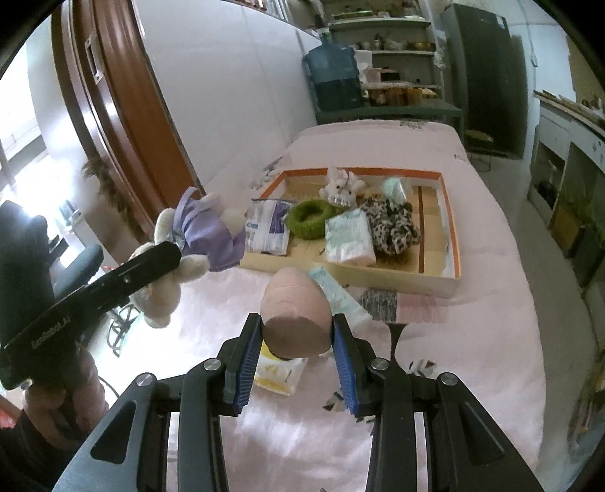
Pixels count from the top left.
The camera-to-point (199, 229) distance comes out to 14 centimetres.
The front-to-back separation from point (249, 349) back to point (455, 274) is 11 centimetres.
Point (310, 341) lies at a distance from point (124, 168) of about 41 centimetres.
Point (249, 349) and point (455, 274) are 21 centimetres apart.
